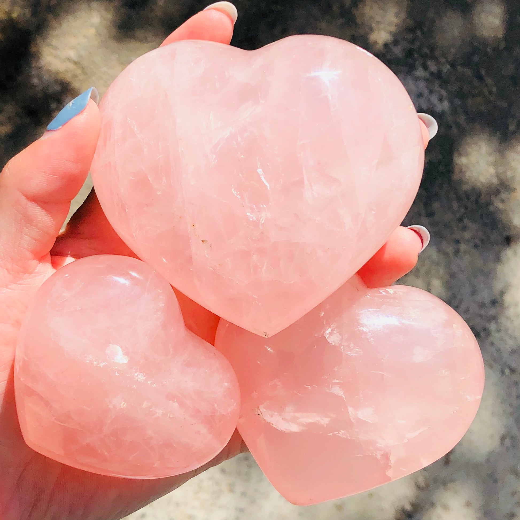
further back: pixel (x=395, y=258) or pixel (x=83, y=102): Pixel (x=395, y=258)
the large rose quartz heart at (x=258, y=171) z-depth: 220 millimetres
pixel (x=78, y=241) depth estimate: 273 millimetres
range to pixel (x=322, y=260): 223 millimetres
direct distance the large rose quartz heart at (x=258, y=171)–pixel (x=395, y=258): 88 millimetres
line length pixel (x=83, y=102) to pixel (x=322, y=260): 86 millimetres
